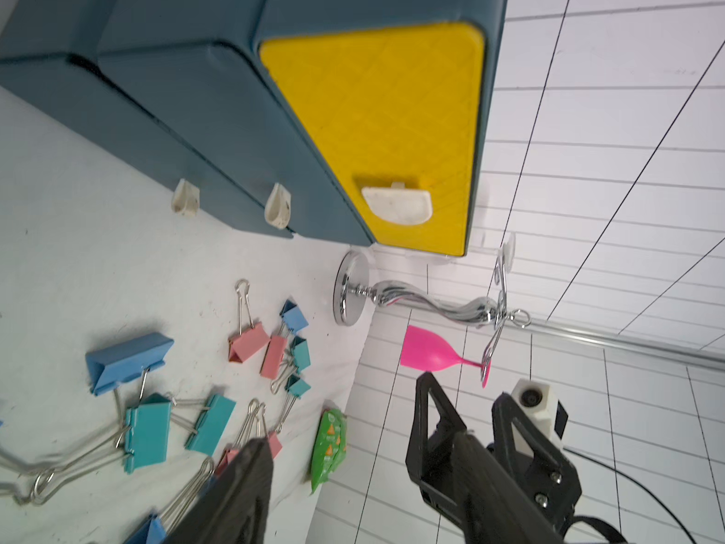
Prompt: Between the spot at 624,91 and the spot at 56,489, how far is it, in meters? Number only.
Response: 0.657

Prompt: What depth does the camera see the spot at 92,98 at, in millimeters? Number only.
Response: 141

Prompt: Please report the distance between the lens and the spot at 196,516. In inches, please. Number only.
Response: 2.4

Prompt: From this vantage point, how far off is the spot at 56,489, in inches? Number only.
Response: 7.7

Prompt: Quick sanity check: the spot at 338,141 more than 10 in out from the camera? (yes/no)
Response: no

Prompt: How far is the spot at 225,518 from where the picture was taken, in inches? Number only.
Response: 2.5

